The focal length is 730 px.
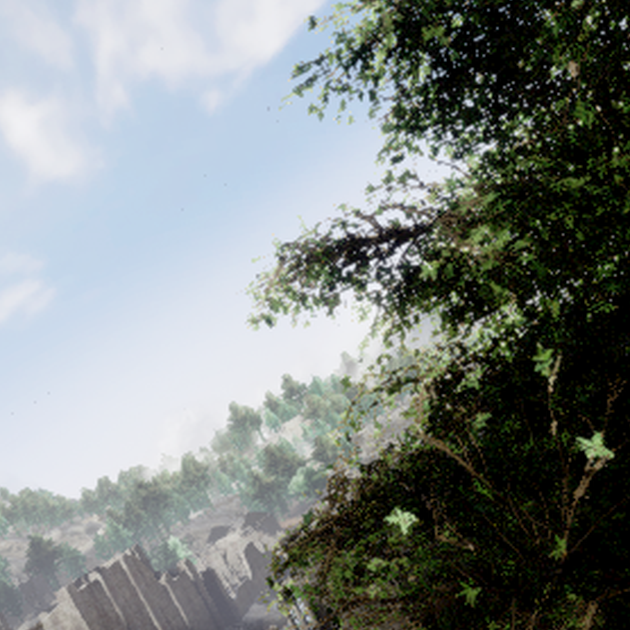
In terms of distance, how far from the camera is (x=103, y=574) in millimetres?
63101

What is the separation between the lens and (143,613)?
65.5 m

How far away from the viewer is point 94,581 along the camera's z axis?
2446 inches

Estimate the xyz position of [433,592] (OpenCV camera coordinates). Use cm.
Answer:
(71, 165, 403)

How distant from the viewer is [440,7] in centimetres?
608

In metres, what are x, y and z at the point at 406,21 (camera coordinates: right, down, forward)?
(0.68, -2.09, 6.13)

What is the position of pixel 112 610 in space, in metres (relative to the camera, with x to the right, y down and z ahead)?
(-18.64, 27.24, 61.83)

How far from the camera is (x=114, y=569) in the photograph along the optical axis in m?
65.5

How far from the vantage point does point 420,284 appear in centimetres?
664

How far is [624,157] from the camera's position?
503cm

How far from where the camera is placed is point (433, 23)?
5635 millimetres

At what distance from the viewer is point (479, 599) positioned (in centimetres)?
409
